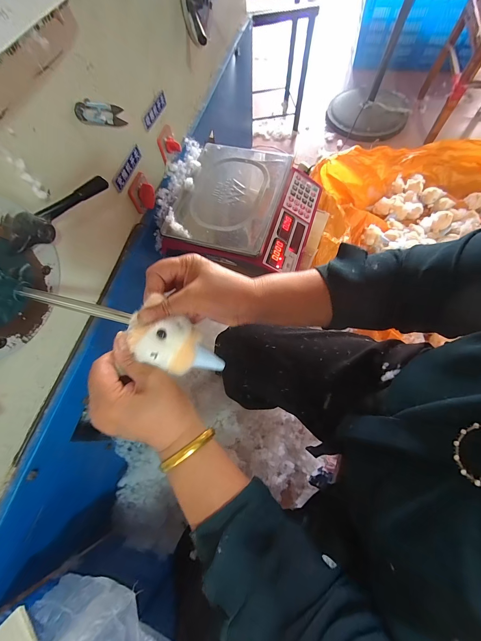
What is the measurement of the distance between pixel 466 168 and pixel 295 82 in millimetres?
913

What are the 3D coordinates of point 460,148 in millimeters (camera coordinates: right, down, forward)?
(1022, -802, 1274)

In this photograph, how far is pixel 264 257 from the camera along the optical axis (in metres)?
0.582

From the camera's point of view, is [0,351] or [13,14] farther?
[0,351]

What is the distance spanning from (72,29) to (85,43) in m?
0.024

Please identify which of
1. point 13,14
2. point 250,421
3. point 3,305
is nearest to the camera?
point 13,14

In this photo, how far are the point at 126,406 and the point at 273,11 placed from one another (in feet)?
4.869

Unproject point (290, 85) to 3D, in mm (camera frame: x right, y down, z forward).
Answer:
(258, -1217, 1422)

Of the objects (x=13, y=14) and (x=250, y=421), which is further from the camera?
(x=250, y=421)

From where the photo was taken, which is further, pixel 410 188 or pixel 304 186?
pixel 410 188

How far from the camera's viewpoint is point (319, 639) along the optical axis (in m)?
0.198

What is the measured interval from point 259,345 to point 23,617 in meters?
0.499

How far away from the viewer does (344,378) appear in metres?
0.427

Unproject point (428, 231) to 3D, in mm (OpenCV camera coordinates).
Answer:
(783, -371, 1141)

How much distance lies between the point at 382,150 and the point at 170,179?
1065 millimetres

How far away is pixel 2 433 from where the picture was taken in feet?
1.264

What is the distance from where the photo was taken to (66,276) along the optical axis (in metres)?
0.427

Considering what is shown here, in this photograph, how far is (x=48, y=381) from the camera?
44.4 cm

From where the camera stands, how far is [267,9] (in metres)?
1.015

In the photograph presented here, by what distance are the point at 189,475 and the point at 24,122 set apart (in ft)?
1.418

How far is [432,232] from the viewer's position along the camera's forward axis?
114.4cm

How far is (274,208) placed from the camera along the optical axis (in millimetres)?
616

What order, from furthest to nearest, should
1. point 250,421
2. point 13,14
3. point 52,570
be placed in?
point 250,421, point 52,570, point 13,14
